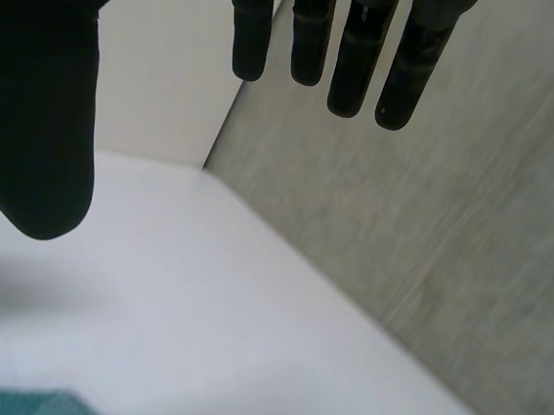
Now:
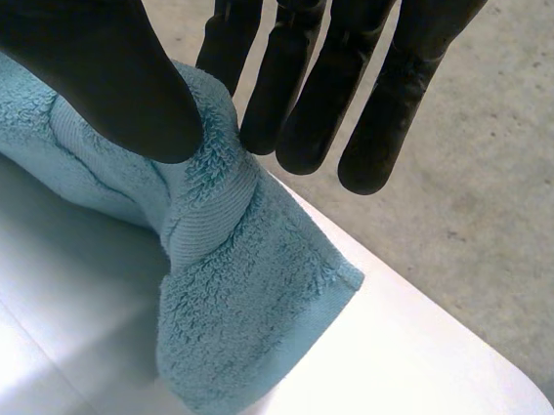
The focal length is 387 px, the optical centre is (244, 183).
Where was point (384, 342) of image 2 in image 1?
out of view
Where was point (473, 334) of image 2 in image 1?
out of view
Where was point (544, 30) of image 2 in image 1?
out of view
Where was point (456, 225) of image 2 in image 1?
out of view
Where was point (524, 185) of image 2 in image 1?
out of view
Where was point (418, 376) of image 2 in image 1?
out of view
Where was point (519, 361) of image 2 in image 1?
out of view
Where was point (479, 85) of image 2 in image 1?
out of view
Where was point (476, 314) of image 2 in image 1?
out of view
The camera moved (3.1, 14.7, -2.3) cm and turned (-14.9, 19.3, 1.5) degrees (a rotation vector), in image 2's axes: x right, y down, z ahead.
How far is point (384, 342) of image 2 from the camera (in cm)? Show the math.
In image 1: out of view, so can't triangulate
Depth by eye ≈ 46.3 cm
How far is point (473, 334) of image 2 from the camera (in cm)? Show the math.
In image 1: out of view, so can't triangulate
Depth by eye ≈ 60.3 cm
